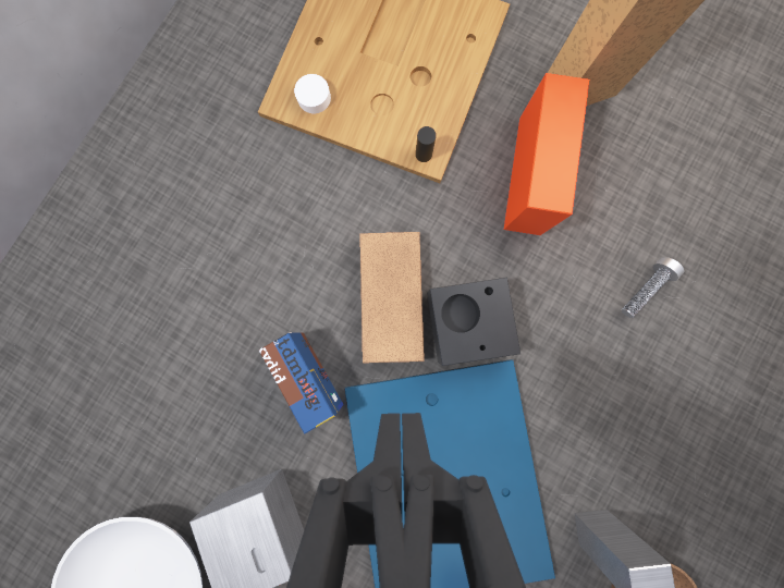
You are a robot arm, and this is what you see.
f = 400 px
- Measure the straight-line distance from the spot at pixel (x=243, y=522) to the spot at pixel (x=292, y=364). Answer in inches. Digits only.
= 5
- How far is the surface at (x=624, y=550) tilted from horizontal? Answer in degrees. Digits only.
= 90
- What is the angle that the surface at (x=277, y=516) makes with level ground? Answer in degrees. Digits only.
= 89
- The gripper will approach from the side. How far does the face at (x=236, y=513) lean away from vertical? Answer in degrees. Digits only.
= 90
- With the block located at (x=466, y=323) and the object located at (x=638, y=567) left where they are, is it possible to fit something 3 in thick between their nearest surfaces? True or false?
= true
